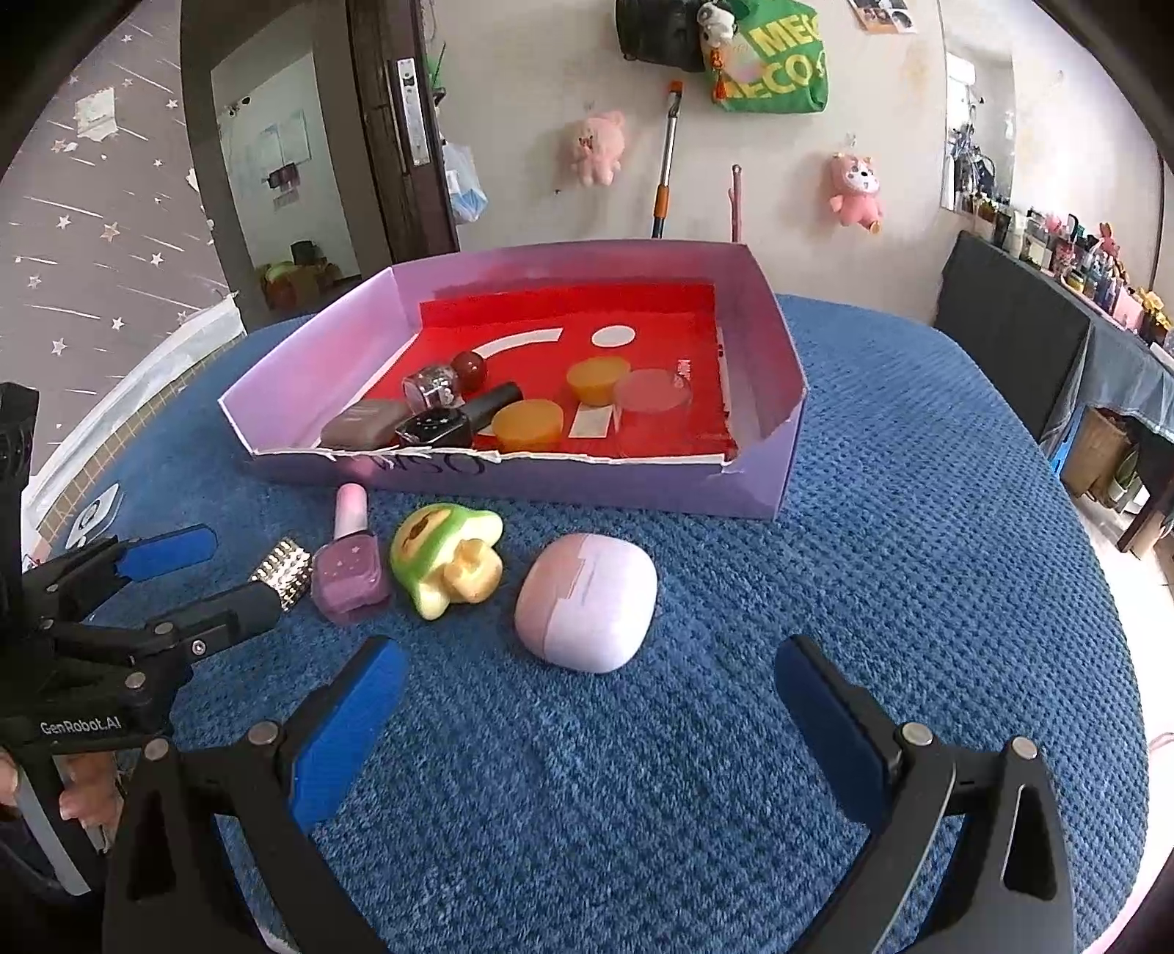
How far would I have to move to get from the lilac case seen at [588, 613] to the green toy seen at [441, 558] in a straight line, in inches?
Somewhere around 2.2 inches.
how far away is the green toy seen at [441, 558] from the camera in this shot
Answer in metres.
Depth: 0.154 metres.
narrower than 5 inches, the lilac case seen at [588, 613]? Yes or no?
Yes
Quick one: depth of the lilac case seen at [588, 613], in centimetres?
I'd say 14.2 centimetres.
